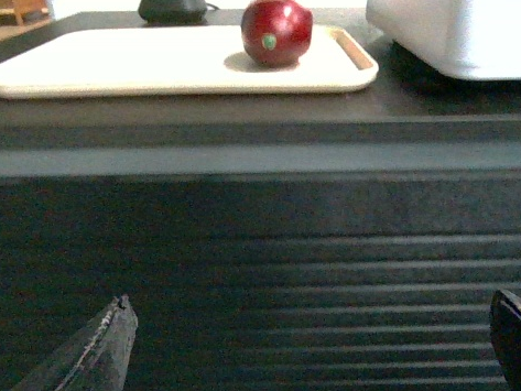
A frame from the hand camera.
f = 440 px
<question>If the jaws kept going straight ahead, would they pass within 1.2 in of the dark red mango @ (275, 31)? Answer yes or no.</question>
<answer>yes</answer>
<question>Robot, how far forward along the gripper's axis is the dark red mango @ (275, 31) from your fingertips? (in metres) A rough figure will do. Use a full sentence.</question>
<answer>In the gripper's forward direction, the gap from the tips to the dark red mango @ (275, 31) measures 0.30 m.</answer>
